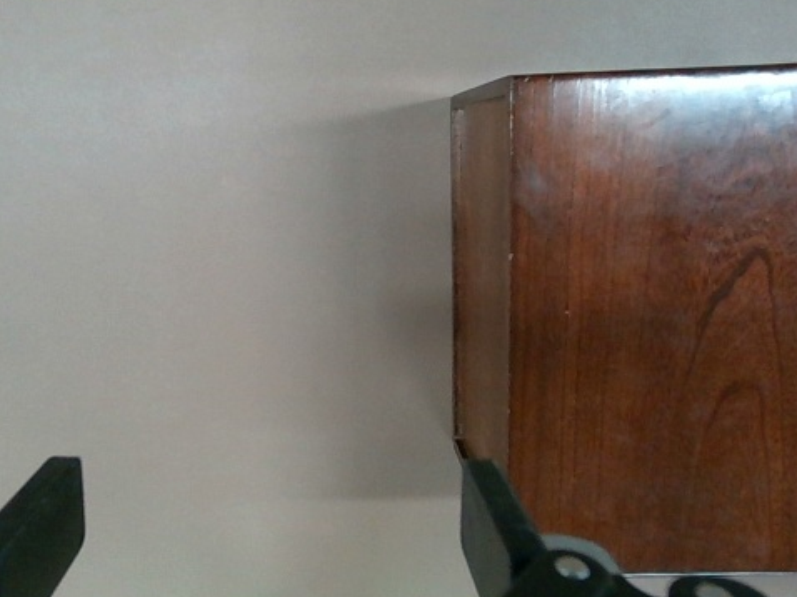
The fingertips would draw level with the box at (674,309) after a forward move of 25 cm.
The side of the gripper that the box is on is the right.
